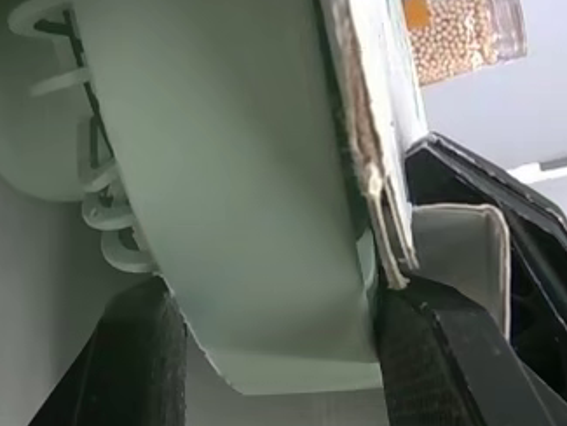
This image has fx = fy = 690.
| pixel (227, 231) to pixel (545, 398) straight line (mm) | 37 |
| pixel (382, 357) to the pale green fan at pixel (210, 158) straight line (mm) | 37 |
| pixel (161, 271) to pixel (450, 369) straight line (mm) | 37 |
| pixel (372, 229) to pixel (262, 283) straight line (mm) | 15 |
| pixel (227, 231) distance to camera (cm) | 8 |
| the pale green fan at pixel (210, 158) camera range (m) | 0.07 |
